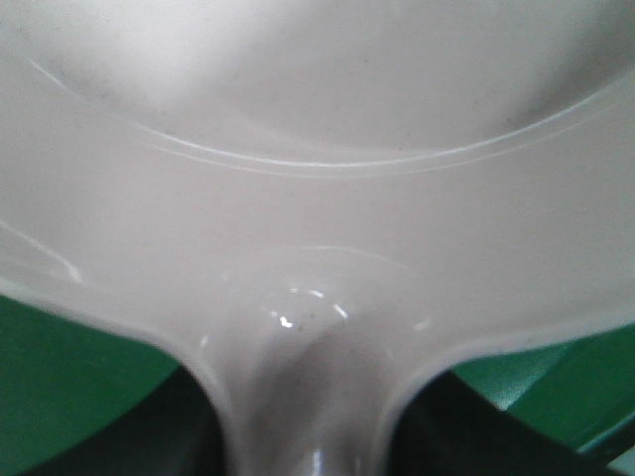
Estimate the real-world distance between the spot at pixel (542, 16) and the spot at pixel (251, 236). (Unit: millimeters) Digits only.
80
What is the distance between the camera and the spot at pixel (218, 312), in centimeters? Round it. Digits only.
10
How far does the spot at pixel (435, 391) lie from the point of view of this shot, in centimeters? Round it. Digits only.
8
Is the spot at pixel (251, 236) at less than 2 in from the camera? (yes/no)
No
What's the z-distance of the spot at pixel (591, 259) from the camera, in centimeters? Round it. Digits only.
10
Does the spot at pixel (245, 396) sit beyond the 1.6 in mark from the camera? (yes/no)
Yes
